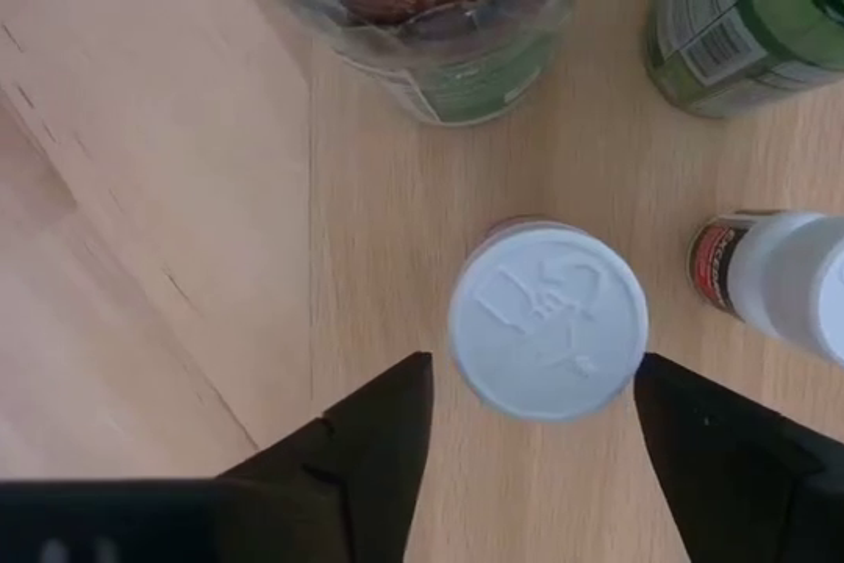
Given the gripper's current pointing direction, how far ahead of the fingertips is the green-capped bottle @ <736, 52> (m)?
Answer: about 0.030 m
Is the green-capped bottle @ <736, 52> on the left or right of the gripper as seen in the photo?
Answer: right
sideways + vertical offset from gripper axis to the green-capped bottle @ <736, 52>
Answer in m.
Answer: right 0.045 m and up 0.065 m
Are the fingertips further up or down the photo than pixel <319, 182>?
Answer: down
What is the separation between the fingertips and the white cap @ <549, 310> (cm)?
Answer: about 2.0 cm
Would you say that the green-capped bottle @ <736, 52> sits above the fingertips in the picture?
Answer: yes
